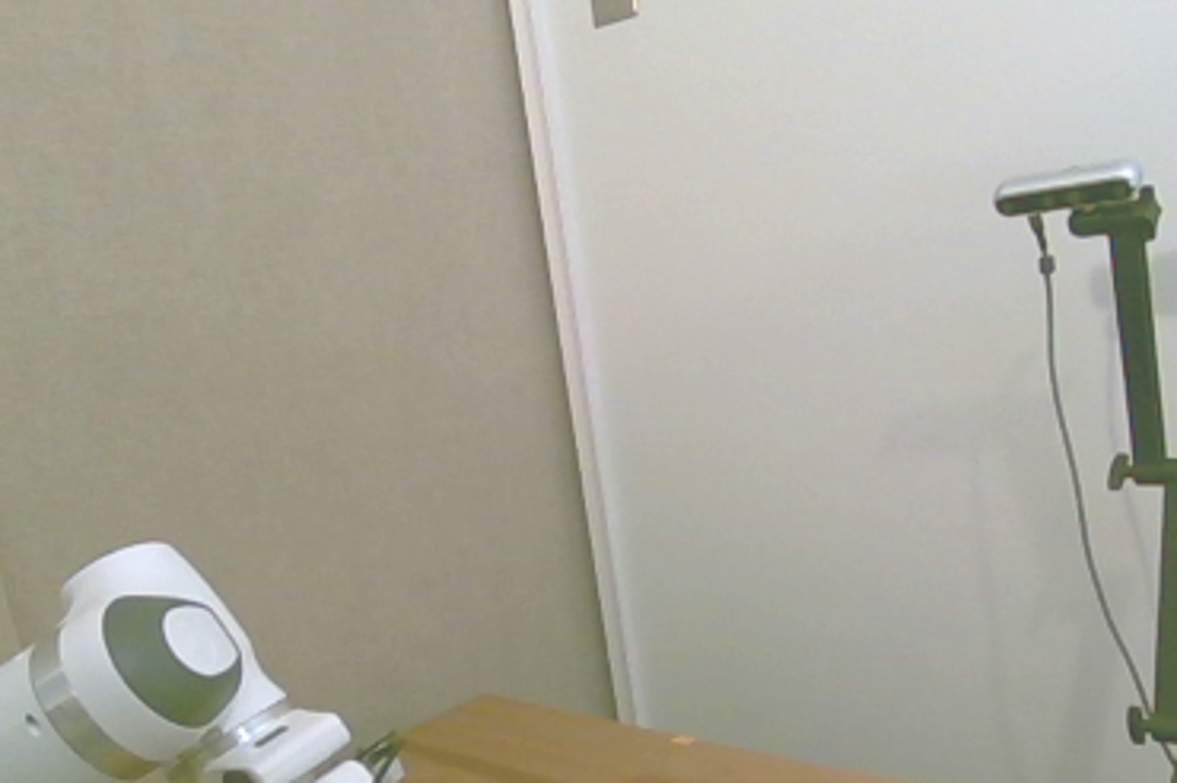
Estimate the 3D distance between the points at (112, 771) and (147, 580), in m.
0.122
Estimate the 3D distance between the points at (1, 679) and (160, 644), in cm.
9.0
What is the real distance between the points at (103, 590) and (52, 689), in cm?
7.9
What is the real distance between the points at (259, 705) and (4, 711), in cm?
14.6
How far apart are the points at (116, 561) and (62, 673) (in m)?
0.108
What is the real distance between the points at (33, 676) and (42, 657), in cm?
1.1
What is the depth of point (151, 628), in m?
0.675
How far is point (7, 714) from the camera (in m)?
0.663
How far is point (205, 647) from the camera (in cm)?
70.8
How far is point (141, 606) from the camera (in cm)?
68.5
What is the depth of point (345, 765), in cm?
73.9
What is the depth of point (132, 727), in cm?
66.4
